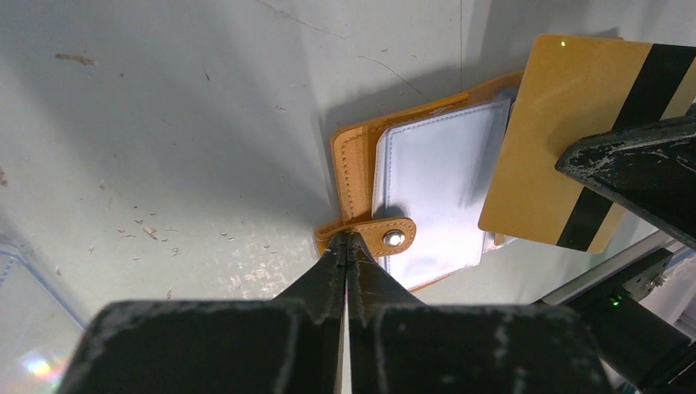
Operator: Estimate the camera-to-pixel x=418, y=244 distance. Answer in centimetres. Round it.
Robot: 17
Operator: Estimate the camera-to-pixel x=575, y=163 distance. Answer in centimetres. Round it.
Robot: 13
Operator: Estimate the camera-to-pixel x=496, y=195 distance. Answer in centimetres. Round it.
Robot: 15
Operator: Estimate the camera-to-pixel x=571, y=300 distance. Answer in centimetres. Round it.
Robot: 31
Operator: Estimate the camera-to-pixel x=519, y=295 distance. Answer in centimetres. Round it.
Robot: 27
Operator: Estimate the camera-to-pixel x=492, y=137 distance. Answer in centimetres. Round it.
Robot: 15
